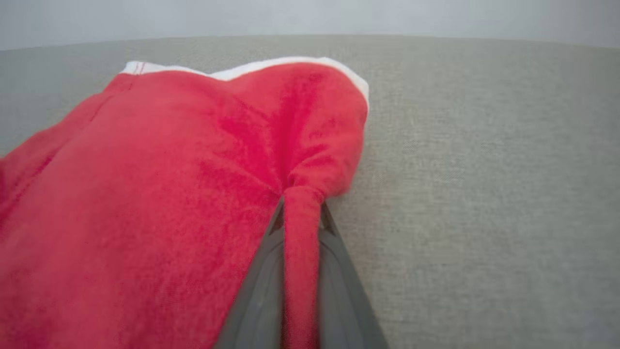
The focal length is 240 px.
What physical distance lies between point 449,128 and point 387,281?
9.7 cm

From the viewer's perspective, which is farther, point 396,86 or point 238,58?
point 238,58

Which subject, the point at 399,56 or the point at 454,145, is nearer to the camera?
the point at 454,145

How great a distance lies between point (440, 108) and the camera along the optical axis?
14.7 centimetres

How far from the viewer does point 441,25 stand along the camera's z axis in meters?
0.347

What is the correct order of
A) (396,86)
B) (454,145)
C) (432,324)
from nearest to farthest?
1. (432,324)
2. (454,145)
3. (396,86)

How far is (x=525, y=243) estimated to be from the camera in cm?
9.8

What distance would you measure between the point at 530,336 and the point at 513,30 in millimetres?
439

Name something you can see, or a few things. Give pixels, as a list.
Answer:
- garment (193, 194)

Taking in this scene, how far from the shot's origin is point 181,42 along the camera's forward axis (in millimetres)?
244

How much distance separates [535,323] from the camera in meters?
0.084

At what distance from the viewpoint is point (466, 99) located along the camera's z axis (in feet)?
0.491

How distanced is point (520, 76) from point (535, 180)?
0.315 feet

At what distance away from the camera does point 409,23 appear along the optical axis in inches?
13.82

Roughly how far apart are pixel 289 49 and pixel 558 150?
20.4cm

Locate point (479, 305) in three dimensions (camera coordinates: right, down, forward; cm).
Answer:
(6.5, 4.3, 8.9)

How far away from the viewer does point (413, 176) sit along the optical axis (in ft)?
0.396

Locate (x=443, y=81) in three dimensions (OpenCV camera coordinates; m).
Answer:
(0.091, -0.077, 0.162)
